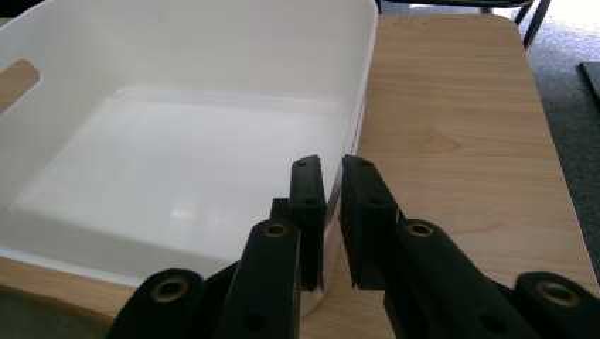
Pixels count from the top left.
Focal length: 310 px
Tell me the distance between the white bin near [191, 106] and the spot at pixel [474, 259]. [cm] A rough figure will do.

I get 26 cm.

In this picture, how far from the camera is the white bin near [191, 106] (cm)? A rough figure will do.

The camera is 29 cm from the white bin near [191, 106].

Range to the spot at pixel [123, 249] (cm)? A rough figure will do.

Somewhere near 21 cm.

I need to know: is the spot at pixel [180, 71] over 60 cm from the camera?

no

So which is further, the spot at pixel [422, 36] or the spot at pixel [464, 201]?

The spot at pixel [422, 36] is more distant.

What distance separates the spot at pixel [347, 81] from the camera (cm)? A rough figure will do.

Roughly 25 cm from the viewpoint.

